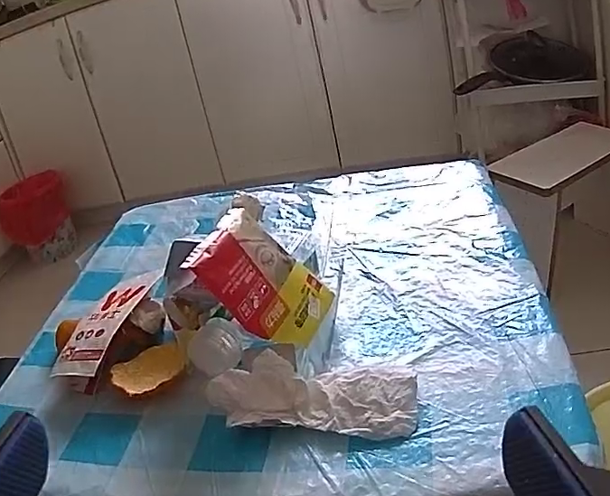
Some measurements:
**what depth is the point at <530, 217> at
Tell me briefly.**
Looks like 1.042 meters.

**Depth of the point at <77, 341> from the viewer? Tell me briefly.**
Around 0.465 meters.

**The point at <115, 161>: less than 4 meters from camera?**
yes

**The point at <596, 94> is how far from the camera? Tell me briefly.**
Close to 1.231 meters.

